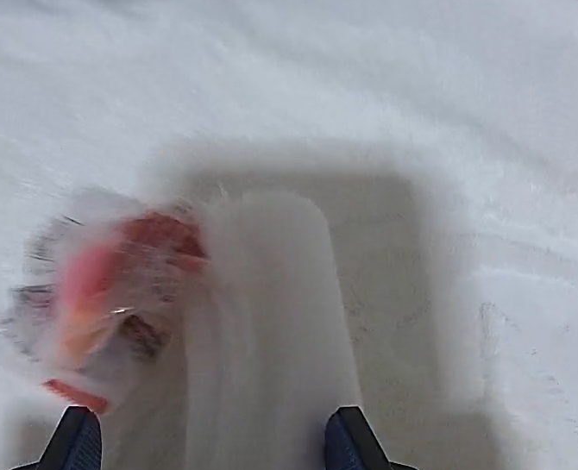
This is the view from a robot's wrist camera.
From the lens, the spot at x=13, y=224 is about 16 cm away.
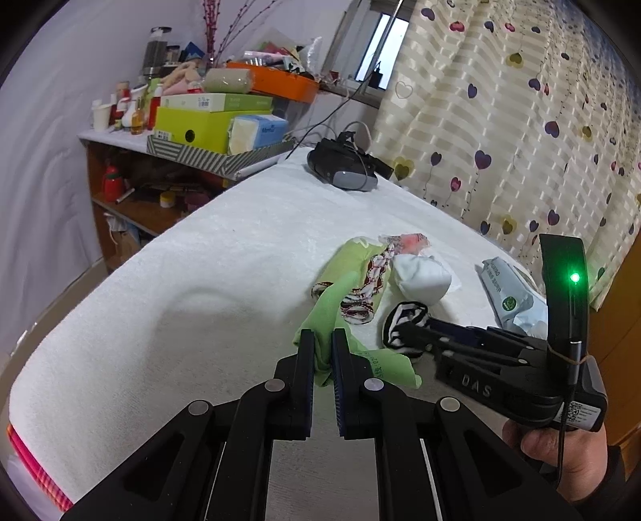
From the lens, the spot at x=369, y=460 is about 12 cm away.
